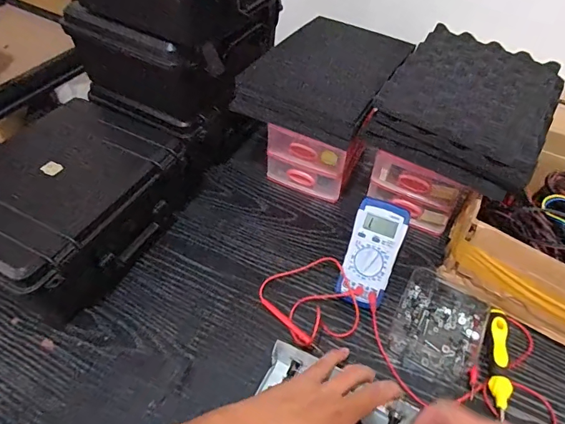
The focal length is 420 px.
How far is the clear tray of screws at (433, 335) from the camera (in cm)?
54.8
